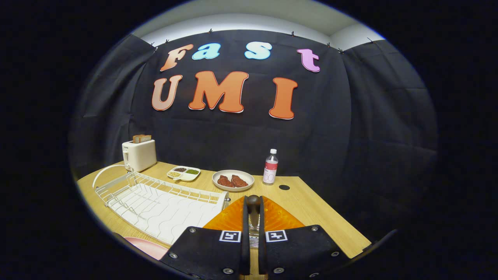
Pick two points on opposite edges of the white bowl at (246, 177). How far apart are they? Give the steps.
True span ≈ 18.3 cm
Opposite edges: (212, 179), (253, 182)
Span in pixels = √((253 - 212)² + (182 - 179)²) = 41 px
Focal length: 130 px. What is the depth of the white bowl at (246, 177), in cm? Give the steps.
Depth = focal length · true span / span in pixels = 130 · 18.3 / 41 = 58.0 cm
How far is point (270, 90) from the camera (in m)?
0.671
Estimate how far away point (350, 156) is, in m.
0.673
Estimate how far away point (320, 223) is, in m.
0.267
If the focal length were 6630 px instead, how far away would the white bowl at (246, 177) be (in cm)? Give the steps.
Depth = focal length · true span / span in pixels = 6630 · 18.3 / 41 = 2959.2 cm
